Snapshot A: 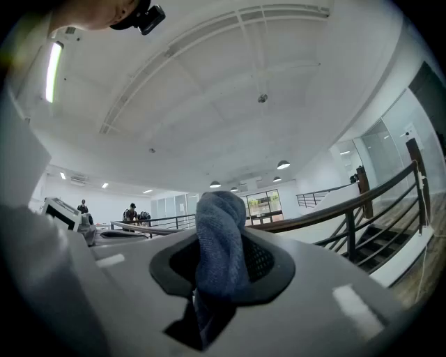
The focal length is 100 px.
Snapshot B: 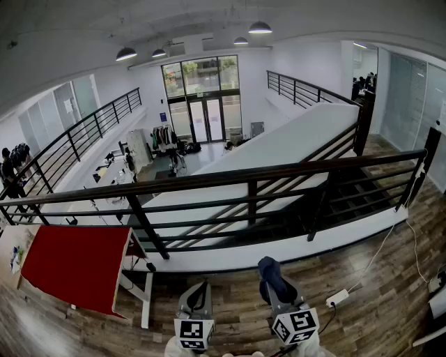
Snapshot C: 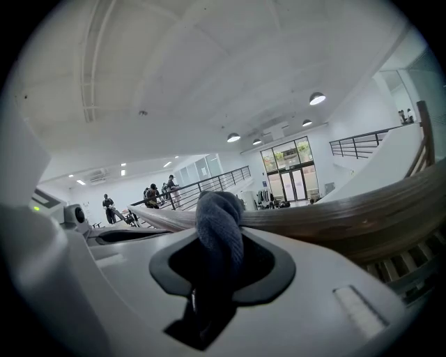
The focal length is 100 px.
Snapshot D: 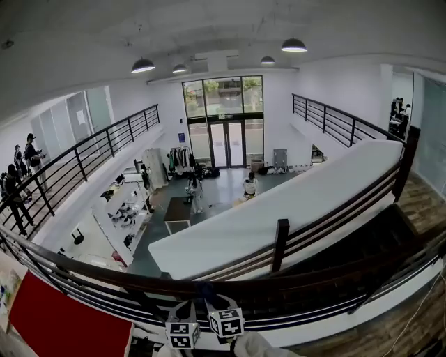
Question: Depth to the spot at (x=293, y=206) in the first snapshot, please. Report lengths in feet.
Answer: 21.1ft or so.

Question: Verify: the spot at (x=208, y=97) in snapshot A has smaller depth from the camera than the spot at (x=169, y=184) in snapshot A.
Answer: yes

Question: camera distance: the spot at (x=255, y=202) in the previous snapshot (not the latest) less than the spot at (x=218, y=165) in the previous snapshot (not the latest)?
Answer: no

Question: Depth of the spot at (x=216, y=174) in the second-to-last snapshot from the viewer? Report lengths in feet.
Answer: 18.3ft.

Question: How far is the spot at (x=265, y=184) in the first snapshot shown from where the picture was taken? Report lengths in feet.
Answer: Around 23.5ft.

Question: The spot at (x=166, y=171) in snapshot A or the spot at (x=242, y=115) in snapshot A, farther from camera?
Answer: That's the spot at (x=166, y=171) in snapshot A.

